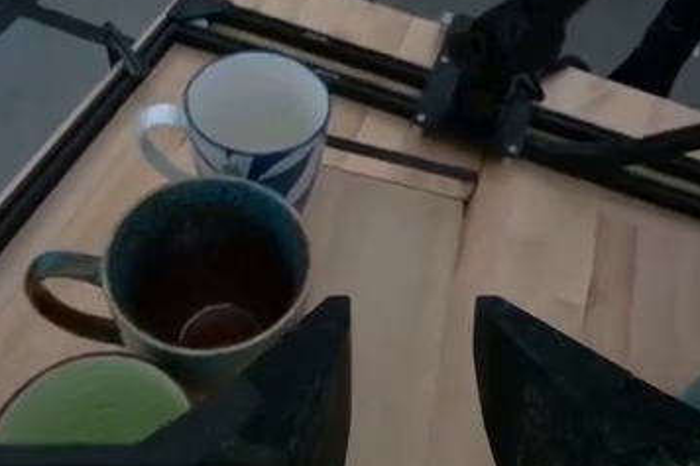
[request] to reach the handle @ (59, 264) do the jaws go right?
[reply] No
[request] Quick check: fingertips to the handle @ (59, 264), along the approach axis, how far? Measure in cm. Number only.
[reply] 17.8
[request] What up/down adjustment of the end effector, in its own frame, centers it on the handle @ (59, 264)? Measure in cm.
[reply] down: 6.7
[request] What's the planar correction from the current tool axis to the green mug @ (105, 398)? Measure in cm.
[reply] left: 12.7, down: 11.6
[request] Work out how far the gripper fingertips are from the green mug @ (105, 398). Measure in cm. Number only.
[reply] 22.3
